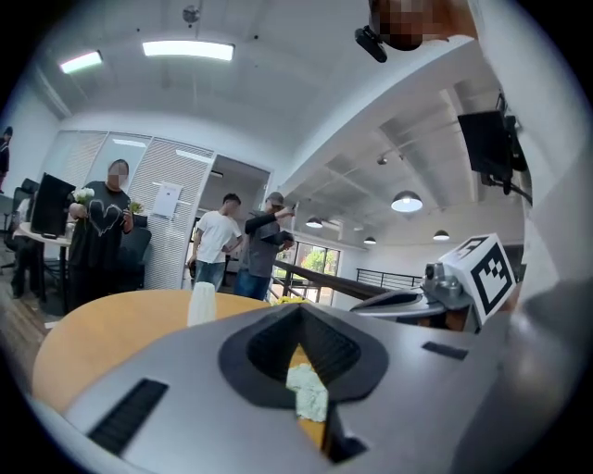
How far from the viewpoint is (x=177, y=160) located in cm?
135.4

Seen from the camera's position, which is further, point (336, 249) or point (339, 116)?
point (336, 249)

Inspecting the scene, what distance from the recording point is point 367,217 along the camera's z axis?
4.73 m

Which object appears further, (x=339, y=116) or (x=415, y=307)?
(x=339, y=116)

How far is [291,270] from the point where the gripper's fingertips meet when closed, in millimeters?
1105

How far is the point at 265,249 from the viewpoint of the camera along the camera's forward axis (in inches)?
46.17

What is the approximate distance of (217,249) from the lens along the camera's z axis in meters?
1.51

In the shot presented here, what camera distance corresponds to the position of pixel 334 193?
145.66 inches

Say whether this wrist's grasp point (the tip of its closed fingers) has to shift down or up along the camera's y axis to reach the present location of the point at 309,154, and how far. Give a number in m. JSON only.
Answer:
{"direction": "up", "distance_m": 0.914}

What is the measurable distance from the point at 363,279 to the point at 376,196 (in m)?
3.37

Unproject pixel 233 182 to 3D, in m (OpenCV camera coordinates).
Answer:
(-1.446, -1.275, 3.022)

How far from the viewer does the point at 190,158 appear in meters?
1.44

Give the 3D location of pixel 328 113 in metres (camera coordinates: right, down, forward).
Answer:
(0.347, -1.306, 1.174)

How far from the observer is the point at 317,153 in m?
1.21

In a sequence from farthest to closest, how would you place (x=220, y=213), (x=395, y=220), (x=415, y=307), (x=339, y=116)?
1. (x=395, y=220)
2. (x=220, y=213)
3. (x=339, y=116)
4. (x=415, y=307)

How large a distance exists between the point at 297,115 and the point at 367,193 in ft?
8.10

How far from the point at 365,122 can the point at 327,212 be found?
411.2cm

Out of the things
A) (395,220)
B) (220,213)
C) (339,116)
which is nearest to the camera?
(339,116)

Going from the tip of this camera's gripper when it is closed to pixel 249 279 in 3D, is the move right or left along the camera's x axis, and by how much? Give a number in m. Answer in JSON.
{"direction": "left", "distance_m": 0.391}

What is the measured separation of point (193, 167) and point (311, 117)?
1737 millimetres

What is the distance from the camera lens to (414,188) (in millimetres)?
2685

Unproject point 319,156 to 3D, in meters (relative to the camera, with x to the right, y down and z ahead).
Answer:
(0.232, -0.787, 1.255)

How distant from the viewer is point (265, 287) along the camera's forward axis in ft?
3.95

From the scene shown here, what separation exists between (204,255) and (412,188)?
4298 millimetres

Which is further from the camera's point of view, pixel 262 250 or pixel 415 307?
pixel 262 250

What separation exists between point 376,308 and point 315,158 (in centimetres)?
144.6

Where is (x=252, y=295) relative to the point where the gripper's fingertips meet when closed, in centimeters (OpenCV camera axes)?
(-37.8, 45.5, 101.6)
